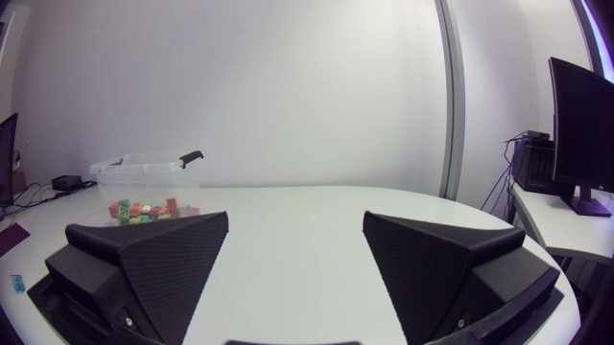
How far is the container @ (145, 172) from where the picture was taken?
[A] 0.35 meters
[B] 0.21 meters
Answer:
A
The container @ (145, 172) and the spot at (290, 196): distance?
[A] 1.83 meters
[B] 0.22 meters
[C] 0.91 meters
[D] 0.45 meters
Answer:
D
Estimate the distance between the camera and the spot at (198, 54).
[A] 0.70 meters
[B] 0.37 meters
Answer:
A
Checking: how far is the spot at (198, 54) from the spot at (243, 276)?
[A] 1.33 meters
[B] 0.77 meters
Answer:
B
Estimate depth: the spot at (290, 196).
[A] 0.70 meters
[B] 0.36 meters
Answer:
A
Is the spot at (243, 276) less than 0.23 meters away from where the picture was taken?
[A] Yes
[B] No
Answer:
B
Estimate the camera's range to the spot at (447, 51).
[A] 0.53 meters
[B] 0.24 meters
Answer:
A
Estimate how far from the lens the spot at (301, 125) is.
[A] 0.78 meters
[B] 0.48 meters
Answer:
A
